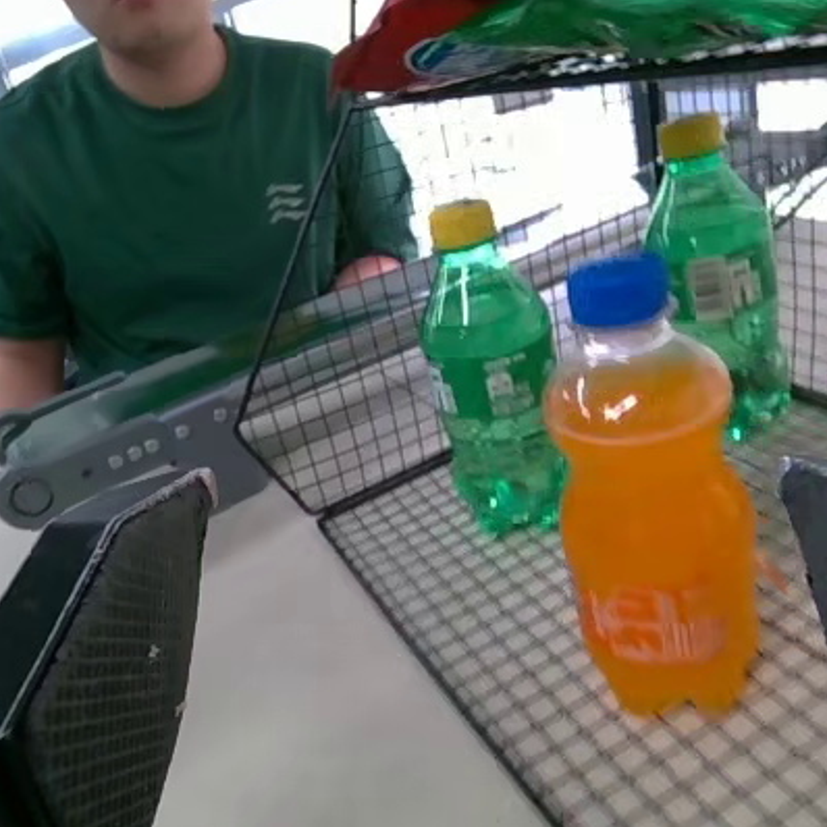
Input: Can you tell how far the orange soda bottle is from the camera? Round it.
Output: about 0.26m
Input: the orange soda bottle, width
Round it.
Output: about 0.06m
